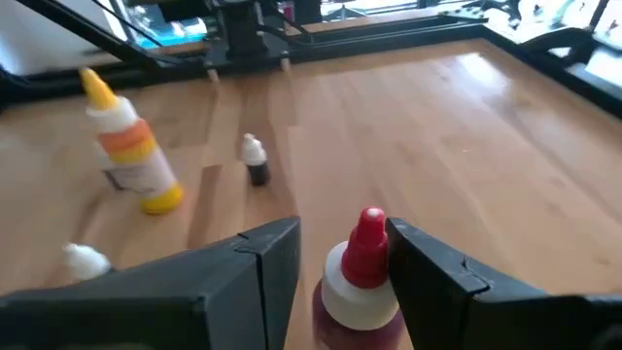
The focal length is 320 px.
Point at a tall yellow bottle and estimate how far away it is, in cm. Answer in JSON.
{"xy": [143, 173], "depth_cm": 23.5}
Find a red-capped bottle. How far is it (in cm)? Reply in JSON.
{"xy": [357, 315], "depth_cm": 9.4}
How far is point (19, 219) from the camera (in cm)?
25.0
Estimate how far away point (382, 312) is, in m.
0.094
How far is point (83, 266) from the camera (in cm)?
19.4
